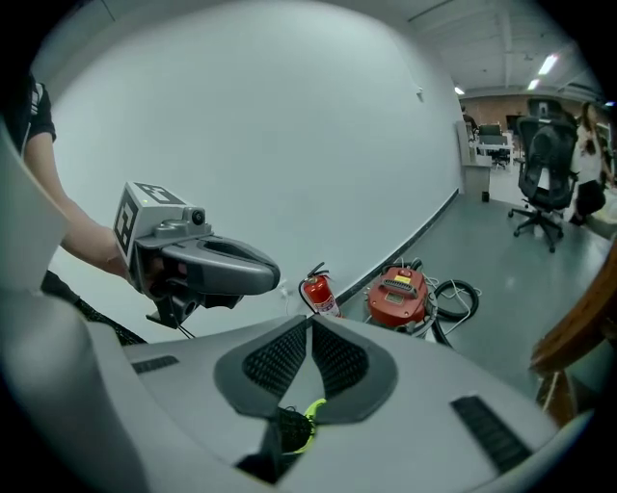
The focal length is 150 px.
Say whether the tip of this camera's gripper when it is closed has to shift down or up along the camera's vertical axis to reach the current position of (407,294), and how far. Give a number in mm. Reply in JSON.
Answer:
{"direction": "down", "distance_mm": 123}

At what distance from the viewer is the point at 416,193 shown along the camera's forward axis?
1.013m

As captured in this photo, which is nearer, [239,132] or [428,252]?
[239,132]

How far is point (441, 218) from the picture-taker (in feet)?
4.272

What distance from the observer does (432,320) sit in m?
0.408

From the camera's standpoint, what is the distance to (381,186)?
831 mm

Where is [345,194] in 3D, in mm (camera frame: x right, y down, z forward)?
(203, -269, 748)

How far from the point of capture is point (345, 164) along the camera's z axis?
69.2 centimetres

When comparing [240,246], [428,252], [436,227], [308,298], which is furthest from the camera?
[436,227]

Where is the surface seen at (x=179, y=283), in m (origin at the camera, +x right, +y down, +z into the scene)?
(-0.110, 0.034, 0.098)

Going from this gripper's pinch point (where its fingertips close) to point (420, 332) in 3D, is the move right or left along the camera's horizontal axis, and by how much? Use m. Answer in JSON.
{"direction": "right", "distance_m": 0.417}

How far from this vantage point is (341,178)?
71.0cm

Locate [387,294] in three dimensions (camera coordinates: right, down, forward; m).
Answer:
(0.294, 0.185, 0.485)

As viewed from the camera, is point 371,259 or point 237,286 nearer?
point 237,286

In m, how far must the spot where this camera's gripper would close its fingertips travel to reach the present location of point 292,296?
0.746

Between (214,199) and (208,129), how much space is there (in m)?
0.293

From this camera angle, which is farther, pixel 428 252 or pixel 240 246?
pixel 428 252

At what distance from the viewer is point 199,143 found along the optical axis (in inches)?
16.56

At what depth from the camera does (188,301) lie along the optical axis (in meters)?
0.111

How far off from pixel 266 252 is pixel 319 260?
299 millimetres

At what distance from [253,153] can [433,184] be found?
158.8 centimetres

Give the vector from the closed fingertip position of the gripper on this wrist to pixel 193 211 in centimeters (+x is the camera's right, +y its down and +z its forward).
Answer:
(-12.6, -9.1, 3.3)

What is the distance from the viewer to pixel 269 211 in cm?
62.2

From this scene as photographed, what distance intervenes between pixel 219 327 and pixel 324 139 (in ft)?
3.744

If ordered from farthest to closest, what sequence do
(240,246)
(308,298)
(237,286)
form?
(308,298), (240,246), (237,286)

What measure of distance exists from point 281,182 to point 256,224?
0.714 ft

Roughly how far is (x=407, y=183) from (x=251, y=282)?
1.250 metres
